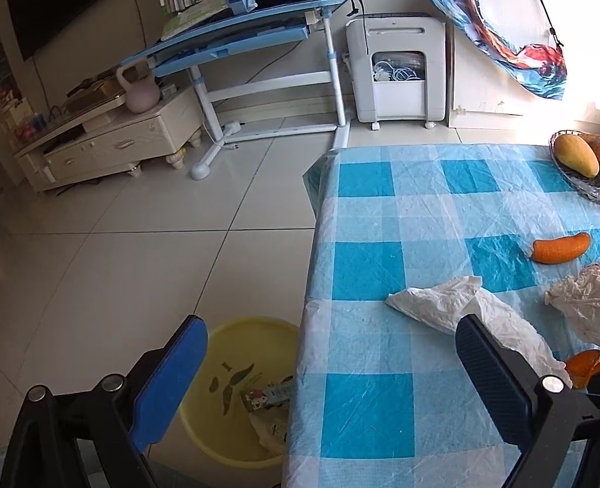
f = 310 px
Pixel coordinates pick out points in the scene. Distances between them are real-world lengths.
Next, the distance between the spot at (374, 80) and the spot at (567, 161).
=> 938 millimetres
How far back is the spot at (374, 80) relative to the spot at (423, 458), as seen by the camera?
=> 890 millimetres
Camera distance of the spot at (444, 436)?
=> 145 millimetres
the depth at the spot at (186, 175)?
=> 1293 millimetres
